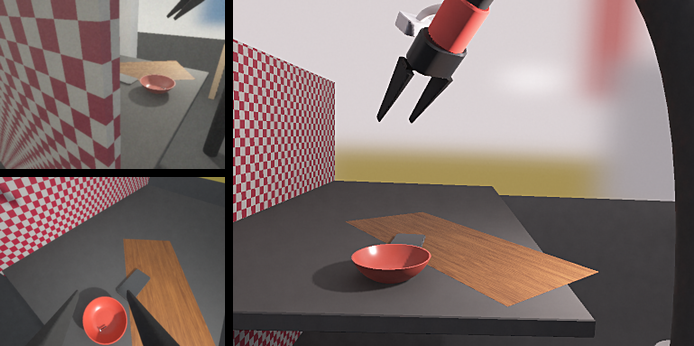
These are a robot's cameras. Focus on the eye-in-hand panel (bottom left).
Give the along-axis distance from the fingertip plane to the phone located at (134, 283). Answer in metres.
0.312 m

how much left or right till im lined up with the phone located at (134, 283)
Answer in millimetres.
right: 136 mm

